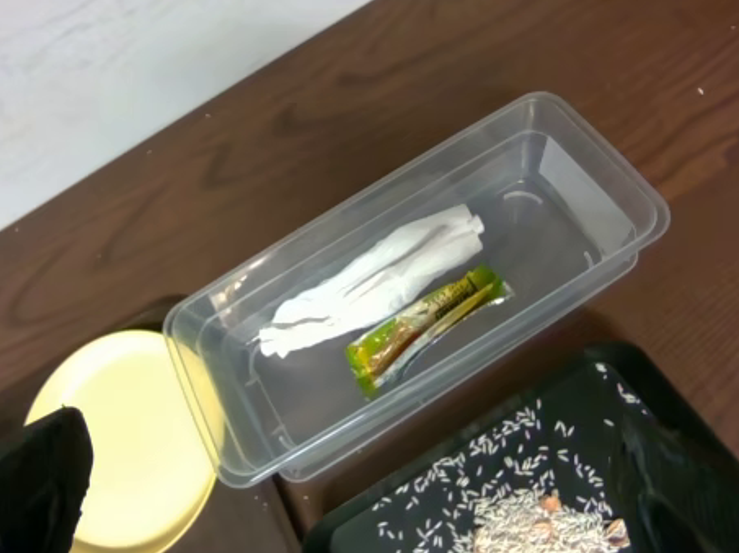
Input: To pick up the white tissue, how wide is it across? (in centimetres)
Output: 5.3
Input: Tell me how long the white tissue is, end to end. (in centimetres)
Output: 20.0
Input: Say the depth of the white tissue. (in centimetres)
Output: 42.3
